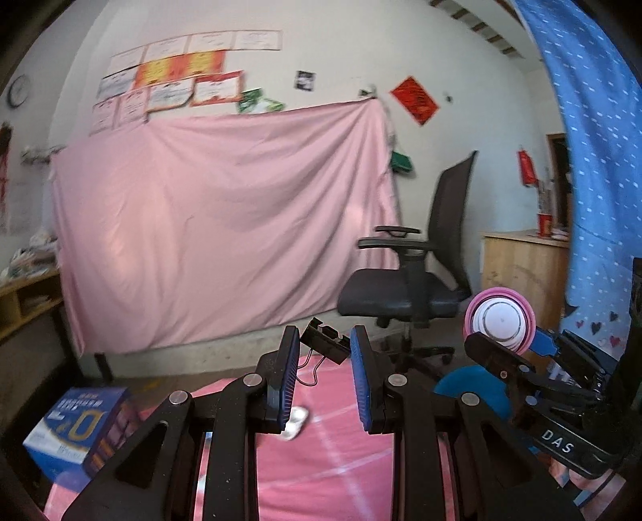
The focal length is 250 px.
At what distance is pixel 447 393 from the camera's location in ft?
1.271

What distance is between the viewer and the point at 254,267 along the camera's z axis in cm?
114.8

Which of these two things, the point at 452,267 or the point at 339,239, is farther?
the point at 339,239

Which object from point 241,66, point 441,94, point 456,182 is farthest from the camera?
point 441,94

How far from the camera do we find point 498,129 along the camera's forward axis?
1.641 m

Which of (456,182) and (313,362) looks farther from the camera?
(456,182)

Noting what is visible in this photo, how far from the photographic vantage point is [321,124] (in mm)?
1133

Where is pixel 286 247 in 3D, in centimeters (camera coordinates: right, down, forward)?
(-17.2, -11.2, 118.2)

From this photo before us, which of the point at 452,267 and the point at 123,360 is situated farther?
the point at 123,360

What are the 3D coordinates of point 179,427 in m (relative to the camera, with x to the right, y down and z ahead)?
(-0.040, 0.044, 0.050)

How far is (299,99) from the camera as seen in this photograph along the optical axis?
1099 mm

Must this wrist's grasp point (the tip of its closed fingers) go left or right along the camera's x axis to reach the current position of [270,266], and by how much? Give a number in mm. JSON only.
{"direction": "left", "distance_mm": 251}

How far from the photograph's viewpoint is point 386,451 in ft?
0.741

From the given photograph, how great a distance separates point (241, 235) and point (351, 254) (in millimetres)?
564

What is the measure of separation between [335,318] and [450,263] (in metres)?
0.757

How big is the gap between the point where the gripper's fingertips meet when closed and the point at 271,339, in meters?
1.225

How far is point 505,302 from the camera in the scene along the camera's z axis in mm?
138

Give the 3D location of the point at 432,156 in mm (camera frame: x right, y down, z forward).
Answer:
(744, -768, 1413)

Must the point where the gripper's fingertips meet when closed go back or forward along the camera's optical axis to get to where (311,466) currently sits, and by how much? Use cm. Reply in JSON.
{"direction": "forward", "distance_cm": 8.5}

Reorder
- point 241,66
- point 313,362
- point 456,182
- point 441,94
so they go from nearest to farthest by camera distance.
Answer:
point 313,362, point 456,182, point 241,66, point 441,94

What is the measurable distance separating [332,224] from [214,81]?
1040mm

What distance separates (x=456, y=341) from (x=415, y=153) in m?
1.213

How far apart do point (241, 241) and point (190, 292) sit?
35.3cm

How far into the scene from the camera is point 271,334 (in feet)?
4.161

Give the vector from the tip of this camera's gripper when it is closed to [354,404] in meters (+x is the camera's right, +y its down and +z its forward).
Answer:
(0.047, 0.161, 0.189)

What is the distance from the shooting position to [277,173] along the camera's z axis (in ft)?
3.637

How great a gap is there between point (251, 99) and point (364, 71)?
2.481 ft
